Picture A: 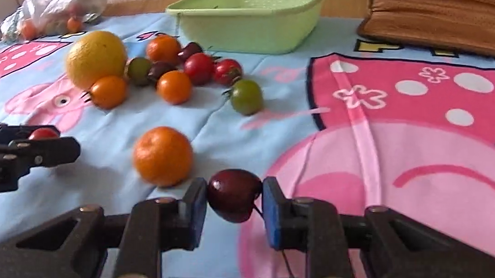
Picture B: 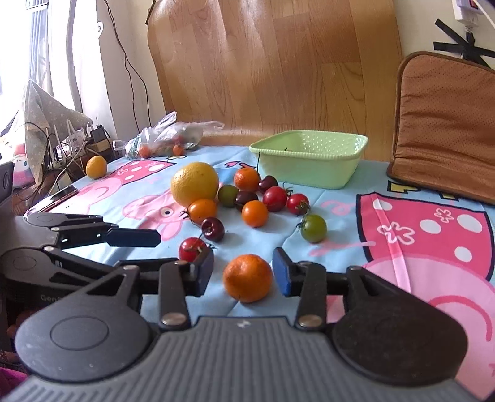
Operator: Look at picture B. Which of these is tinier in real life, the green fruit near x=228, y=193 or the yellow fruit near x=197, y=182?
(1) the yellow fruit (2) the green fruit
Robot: (2)
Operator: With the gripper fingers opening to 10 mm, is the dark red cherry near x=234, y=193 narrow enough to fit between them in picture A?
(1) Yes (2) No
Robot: (2)
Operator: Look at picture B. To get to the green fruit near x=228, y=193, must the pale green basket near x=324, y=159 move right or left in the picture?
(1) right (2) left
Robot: (2)
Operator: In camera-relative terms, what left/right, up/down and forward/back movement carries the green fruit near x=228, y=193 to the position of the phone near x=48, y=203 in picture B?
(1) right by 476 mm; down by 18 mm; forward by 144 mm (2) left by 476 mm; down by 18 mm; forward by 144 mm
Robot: (2)
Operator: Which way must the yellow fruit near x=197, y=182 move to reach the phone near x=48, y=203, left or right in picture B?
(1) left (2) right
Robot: (1)
